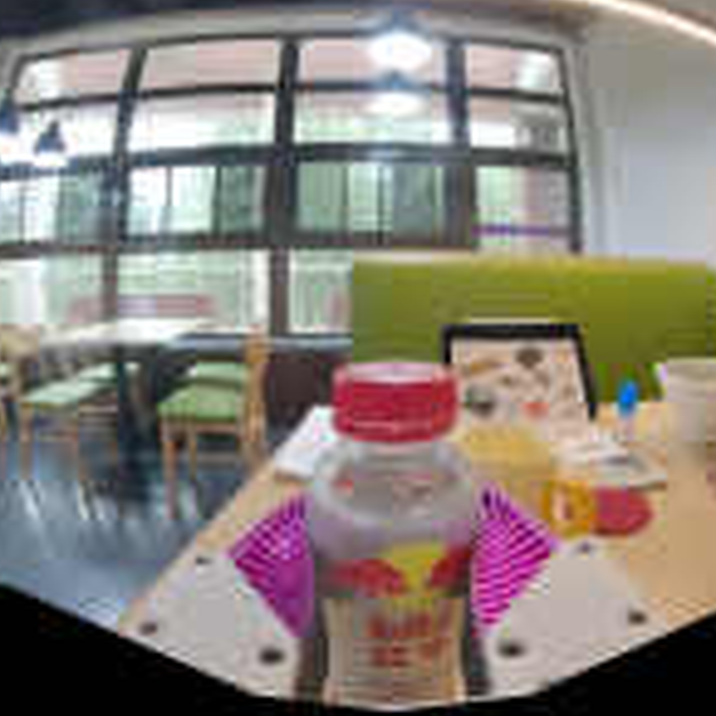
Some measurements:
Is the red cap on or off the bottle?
The red cap is on the bottle.
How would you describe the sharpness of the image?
The image is soft and somewhat blurry, so fine details are difficult to discern.
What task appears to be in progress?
Grasping or holding a bottle
Could you estimate how far the white bowl at <713, 394> is from the camera? Round it.
Around 38 centimetres.
